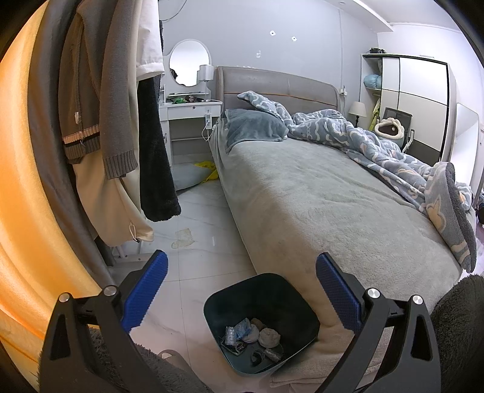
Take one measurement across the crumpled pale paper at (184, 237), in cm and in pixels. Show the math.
Actual size ≈ 11.4 cm
Endpoints: (172, 242), (192, 235)
Size in pixels = √((192 − 172)² + (242 − 235)²) = 21 px
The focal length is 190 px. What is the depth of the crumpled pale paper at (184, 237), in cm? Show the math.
Depth = focal length × actual size ÷ size in pixels = 190 × 11.4 ÷ 21 = 103.1 cm
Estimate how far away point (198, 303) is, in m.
0.64
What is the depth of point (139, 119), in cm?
46.6
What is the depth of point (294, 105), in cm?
178.6
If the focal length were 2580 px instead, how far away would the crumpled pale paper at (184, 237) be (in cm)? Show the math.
Depth = focal length × actual size ÷ size in pixels = 2580 × 11.4 ÷ 21 = 1400.6 cm
